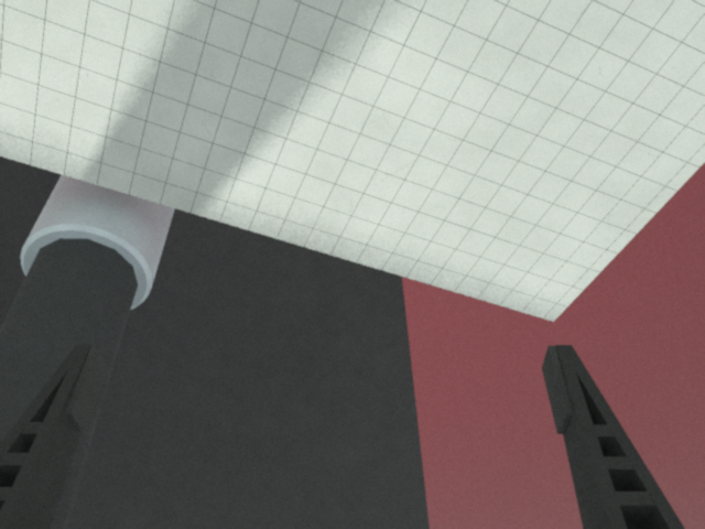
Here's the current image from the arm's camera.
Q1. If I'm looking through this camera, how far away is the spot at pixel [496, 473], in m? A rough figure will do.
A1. 2.47 m

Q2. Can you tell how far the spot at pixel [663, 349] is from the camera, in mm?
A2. 1972 mm

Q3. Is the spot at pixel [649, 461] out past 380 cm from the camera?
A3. No

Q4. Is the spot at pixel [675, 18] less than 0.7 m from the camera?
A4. Yes

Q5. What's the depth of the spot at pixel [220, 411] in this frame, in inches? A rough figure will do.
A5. 25 in

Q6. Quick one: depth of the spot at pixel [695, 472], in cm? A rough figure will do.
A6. 249 cm

